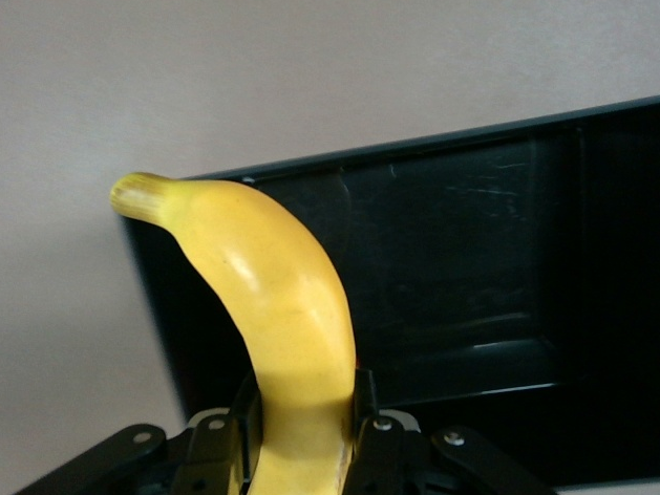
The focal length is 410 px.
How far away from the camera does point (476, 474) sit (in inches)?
3.68

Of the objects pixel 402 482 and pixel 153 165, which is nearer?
pixel 402 482

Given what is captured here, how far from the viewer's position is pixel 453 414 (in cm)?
34.8

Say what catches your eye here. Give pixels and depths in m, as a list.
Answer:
- yellow banana [280, 313]: 0.126 m

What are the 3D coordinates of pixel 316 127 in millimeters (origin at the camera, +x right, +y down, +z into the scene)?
(-10, -92, 312)

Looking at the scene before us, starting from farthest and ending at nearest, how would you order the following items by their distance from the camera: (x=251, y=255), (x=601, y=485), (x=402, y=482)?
1. (x=601, y=485)
2. (x=251, y=255)
3. (x=402, y=482)

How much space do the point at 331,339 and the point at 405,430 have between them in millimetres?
35

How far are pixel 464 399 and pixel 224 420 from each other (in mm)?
293

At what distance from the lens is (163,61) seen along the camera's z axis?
0.307 meters

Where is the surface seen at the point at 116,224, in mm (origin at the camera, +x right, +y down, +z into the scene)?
(-178, -19, 341)

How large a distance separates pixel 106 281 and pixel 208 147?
151mm

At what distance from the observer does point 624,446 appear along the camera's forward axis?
0.294 m

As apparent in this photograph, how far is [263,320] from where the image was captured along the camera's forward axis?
0.415 feet

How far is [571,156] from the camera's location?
0.305 m

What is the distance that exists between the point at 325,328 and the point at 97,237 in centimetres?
29.4

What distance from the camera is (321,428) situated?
0.433 feet

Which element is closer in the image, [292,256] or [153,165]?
[292,256]

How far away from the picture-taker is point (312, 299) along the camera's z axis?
12.7cm
